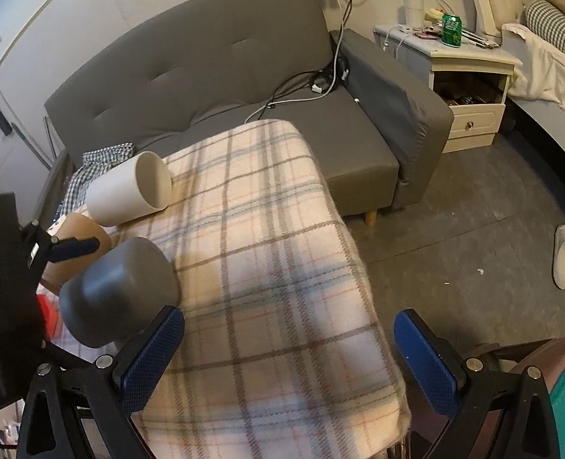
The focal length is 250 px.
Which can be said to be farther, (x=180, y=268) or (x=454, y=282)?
(x=454, y=282)

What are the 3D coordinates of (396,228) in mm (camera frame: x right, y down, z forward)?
(353, -3, 725)

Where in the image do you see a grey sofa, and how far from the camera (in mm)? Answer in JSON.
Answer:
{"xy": [229, 84], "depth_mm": 737}

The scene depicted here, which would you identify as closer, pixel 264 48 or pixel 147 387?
pixel 147 387

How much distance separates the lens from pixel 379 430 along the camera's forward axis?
0.112 meters

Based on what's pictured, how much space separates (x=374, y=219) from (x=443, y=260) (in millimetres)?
250

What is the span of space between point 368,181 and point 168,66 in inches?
29.14

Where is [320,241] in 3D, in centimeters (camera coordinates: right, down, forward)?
(3.1, 1.0, 20.1)

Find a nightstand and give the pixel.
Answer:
(454, 76)

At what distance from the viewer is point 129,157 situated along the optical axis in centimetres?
80.0

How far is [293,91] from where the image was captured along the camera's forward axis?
0.758 m

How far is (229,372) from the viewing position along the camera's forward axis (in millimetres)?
158

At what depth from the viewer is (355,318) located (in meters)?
0.160

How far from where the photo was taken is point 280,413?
0.439 feet

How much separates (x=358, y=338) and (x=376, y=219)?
0.662m

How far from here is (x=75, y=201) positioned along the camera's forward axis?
2.238 feet

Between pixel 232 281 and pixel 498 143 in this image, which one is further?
pixel 498 143

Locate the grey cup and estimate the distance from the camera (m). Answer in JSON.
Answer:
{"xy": [121, 289], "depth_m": 0.150}

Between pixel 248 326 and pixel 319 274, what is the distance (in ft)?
0.217

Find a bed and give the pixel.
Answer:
[557,64]

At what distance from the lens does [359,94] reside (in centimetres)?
63.6
